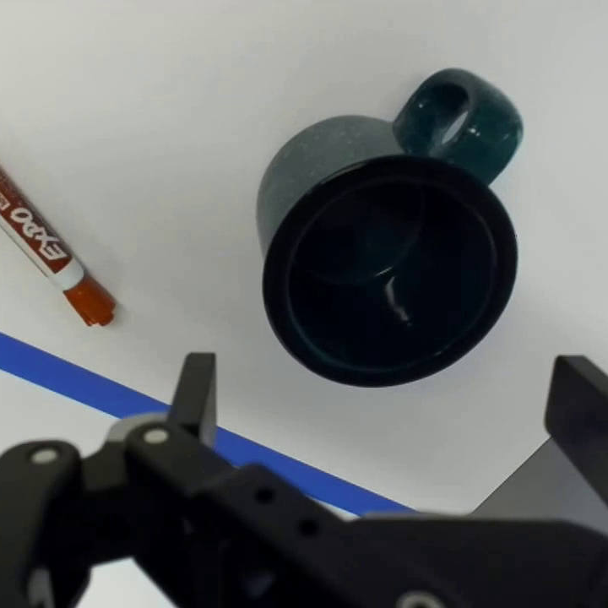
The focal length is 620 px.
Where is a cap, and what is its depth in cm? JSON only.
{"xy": [91, 301], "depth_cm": 32.4}
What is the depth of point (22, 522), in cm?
9.1
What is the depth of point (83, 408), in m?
0.373
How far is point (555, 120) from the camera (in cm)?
31.0
